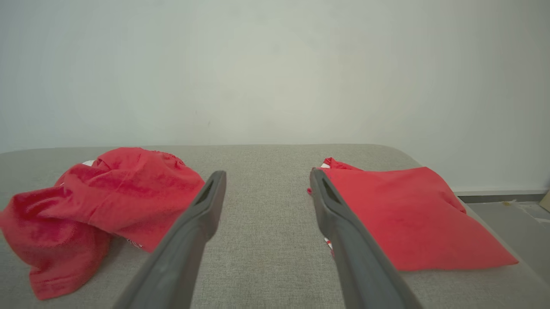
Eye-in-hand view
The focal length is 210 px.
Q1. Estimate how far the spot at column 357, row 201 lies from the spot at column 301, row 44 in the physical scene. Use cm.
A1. Approx. 45.5 centimeters.

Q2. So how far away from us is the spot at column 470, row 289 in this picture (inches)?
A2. Approx. 8.2 inches.

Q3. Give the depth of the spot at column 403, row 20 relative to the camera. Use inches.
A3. Approx. 20.1 inches.

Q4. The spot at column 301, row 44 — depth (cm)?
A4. Approx. 53.7 centimeters.

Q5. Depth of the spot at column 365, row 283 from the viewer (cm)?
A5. Approx. 6.0 centimeters.

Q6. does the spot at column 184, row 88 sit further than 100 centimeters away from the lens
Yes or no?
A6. No.

